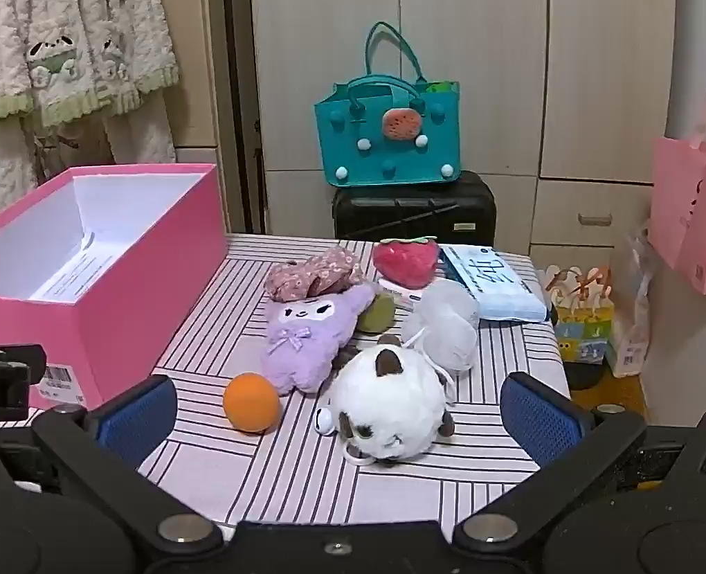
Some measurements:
Prompt: If I'm looking through this camera, how far away is the surface at (516,217)? Report lengths in cm.
Response: 126 cm.

Prompt: please estimate depth for the surface at (177,205)
Report lengths in cm.
Response: 42 cm.

Prompt: Report the depth value at the surface at (75,165). Report lengths in cm.
Response: 136 cm.

Prompt: Range to the surface at (88,307)? Report lengths in cm.
Response: 30 cm.

Prompt: Which sits closer to the camera, the surface at (637,51) or the surface at (200,157), in this frame?
Response: The surface at (637,51).

Prompt: What's the depth of the surface at (463,491) in this frame? Report lengths in cm.
Response: 31 cm.

Prompt: How far off is the surface at (177,205) from the surface at (75,165)? Report lengths in cm.
Response: 120 cm.

